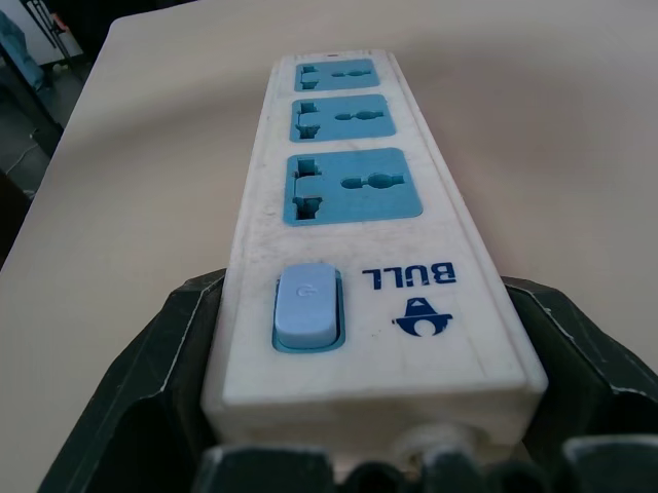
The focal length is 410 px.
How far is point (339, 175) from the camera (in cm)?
10.4
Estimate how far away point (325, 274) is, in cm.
7.4
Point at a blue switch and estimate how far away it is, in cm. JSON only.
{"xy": [304, 306], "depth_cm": 6.9}
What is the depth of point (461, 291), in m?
0.072
